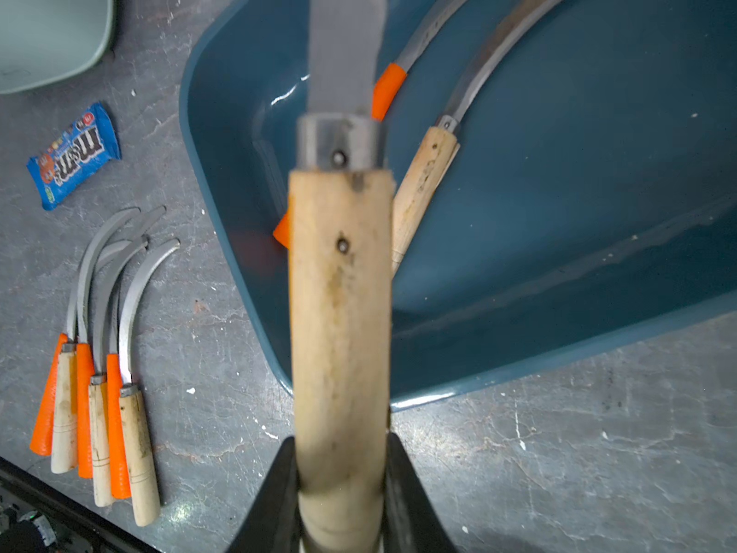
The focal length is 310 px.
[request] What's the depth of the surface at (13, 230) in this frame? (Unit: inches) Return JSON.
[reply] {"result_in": 14.2}
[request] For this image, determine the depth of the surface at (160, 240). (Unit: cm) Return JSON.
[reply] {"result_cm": 29.8}
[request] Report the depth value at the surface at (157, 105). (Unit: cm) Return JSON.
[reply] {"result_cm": 28.8}
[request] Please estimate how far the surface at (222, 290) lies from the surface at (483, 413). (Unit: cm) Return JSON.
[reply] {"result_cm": 24.1}
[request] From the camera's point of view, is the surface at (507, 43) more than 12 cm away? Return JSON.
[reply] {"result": true}
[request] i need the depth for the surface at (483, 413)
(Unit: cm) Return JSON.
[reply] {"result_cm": 23.2}
